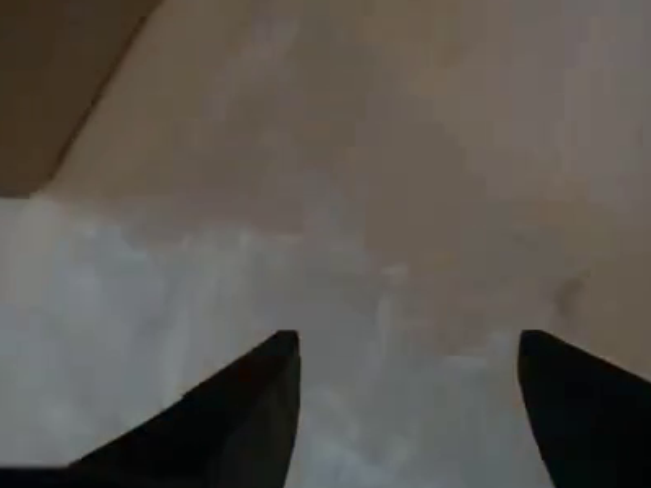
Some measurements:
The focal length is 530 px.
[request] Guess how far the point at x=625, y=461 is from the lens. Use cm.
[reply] It's 6.7 centimeters away.
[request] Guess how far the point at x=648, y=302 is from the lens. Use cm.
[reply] It's 19.0 centimeters away.
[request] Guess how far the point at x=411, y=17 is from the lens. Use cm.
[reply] It's 21.6 centimeters away.
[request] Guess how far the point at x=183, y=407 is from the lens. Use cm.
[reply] It's 7.0 centimeters away.
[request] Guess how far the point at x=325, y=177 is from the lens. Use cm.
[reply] It's 23.4 centimeters away.
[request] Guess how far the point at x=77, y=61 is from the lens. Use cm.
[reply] It's 24.9 centimeters away.
